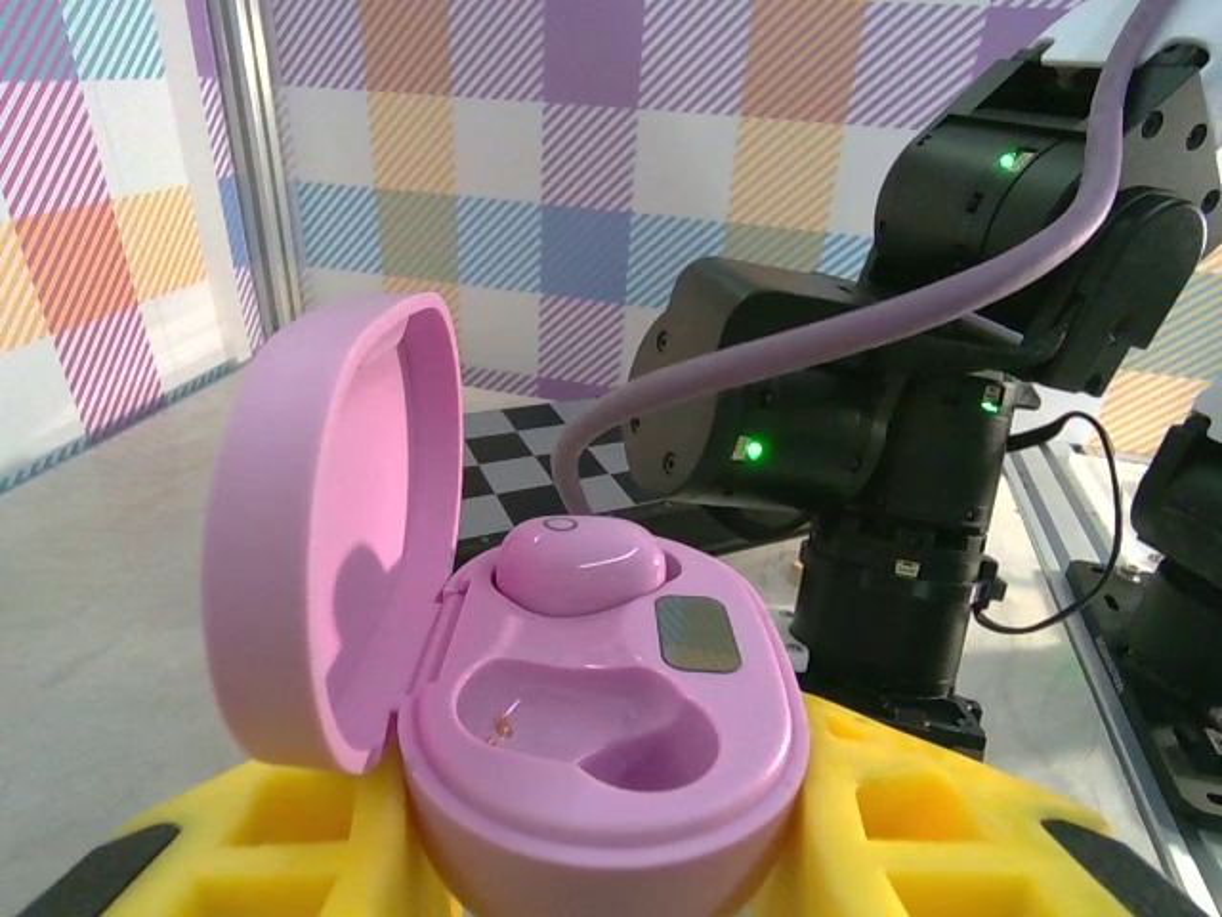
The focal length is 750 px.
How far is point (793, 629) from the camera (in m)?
0.268
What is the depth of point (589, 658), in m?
0.077
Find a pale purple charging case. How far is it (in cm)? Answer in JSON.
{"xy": [621, 721], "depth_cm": 7.2}
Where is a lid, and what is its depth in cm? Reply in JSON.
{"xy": [375, 545], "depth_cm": 9.0}
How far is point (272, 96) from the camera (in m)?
0.723
